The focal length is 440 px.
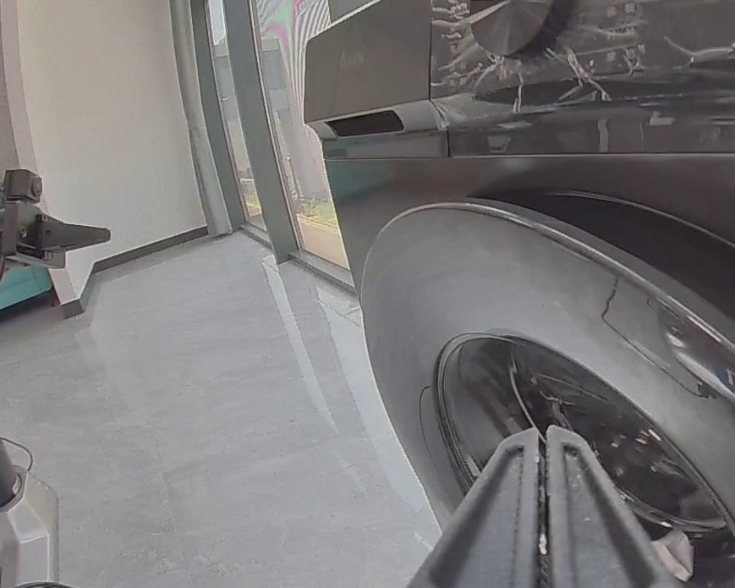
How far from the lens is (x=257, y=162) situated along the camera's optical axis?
2.591 m

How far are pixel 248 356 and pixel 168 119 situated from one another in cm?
282.2

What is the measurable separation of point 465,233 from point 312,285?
84.26 inches

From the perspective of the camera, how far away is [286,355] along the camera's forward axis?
67.06 inches

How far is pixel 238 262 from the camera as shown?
3.124 meters

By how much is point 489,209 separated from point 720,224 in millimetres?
105

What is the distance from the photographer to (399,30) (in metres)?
0.271

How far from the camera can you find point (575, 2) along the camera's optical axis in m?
0.152

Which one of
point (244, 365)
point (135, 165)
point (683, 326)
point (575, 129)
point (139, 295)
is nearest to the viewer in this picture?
point (683, 326)

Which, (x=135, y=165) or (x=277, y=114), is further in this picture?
(x=135, y=165)

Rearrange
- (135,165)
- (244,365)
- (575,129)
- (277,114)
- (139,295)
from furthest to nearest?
(135,165), (139,295), (277,114), (244,365), (575,129)

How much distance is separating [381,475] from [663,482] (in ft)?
2.604

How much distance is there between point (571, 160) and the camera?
0.194 meters

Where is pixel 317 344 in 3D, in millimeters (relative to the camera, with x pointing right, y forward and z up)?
(-185, 1716, -186)

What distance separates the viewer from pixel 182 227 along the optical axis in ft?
13.131

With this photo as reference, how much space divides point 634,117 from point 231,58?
270.4 centimetres

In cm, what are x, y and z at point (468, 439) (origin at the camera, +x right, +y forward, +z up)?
(9.2, 43.5, -14.7)

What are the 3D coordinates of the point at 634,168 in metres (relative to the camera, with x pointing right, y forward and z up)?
(0.117, 0.166, 0.054)

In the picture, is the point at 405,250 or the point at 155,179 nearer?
the point at 405,250

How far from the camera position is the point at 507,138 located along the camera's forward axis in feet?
0.730

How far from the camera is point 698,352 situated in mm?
116

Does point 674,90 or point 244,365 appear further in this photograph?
point 244,365

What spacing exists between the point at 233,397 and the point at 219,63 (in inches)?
113.82
